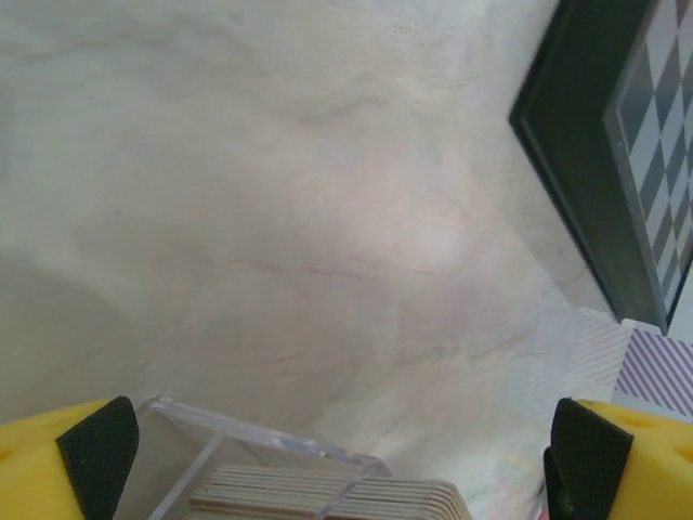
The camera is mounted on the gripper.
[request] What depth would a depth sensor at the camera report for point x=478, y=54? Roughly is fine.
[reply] about 18cm
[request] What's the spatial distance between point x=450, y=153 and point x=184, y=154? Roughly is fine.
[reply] about 12cm
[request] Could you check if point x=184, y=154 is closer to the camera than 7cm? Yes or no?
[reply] no
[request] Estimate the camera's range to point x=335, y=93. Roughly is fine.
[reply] about 13cm
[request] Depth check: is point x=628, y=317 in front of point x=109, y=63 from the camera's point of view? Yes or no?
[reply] no
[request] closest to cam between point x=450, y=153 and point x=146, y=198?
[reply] point x=146, y=198
